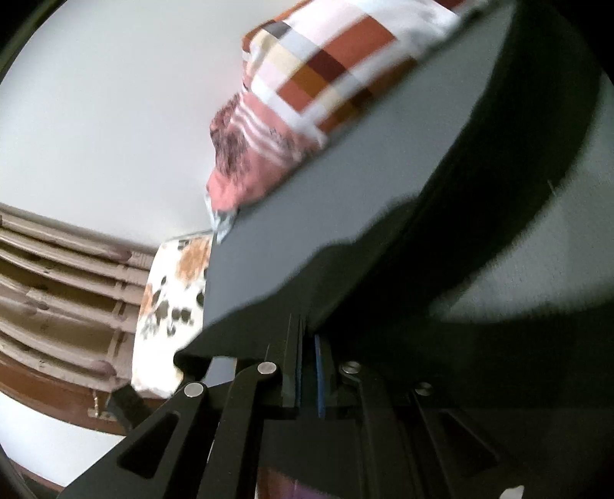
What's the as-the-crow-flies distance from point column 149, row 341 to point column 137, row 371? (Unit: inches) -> 5.4 inches
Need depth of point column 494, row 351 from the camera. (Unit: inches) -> 4.6 inches
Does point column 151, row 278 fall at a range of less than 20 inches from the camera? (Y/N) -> N
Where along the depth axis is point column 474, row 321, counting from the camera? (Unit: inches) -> 5.3 inches
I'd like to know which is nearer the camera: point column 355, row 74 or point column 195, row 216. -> point column 355, row 74
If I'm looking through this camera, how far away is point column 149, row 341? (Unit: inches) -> 26.5 inches
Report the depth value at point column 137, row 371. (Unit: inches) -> 24.7 inches
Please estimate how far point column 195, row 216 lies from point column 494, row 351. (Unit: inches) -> 35.9 inches
